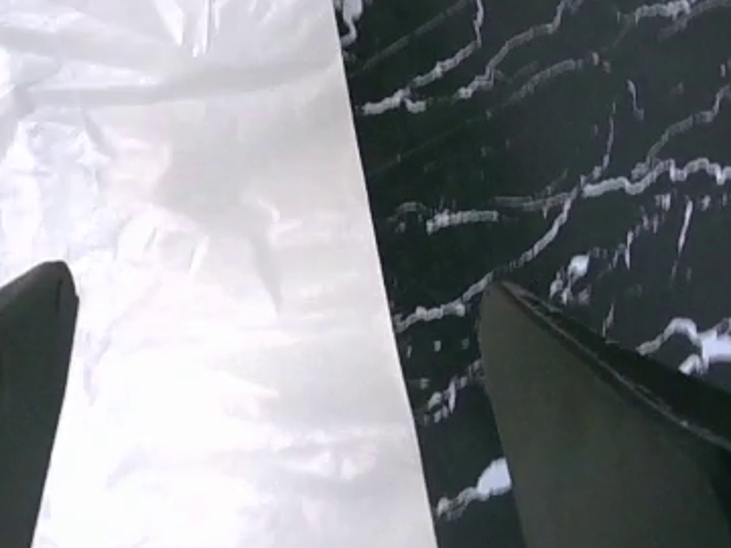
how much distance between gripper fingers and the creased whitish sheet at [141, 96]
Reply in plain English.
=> Straight-line range from the fingertips to the creased whitish sheet at [141, 96]: 0.168 metres.
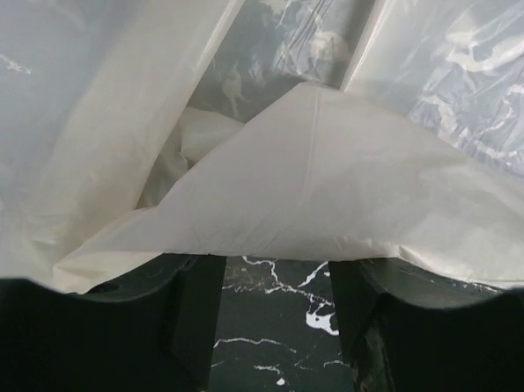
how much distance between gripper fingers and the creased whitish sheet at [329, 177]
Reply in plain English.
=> Straight-line range from the fingertips to the creased whitish sheet at [329, 177]: 0.038 metres.
